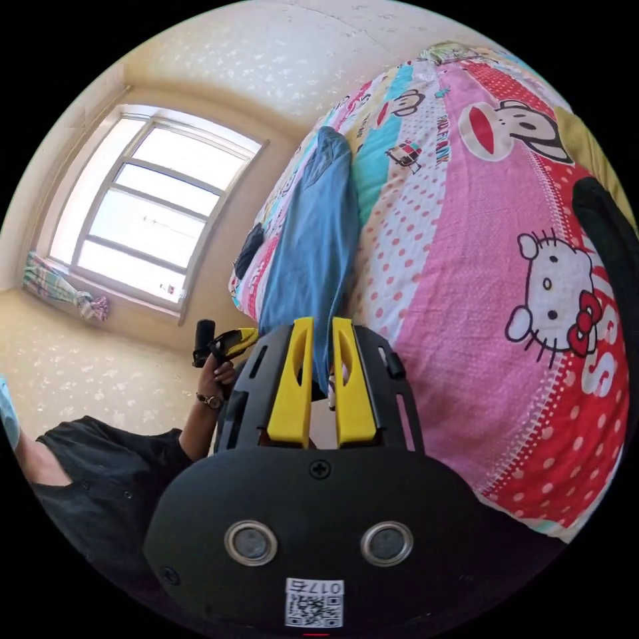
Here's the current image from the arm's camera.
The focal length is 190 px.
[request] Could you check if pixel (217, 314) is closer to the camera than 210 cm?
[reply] Yes
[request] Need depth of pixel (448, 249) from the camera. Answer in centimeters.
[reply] Roughly 11.1 cm
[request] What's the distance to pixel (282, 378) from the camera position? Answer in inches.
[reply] Roughly 3.1 in
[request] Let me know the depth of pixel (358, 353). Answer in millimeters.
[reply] Roughly 92 mm
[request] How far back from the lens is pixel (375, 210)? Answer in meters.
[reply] Roughly 0.210 m
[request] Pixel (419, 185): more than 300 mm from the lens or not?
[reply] No
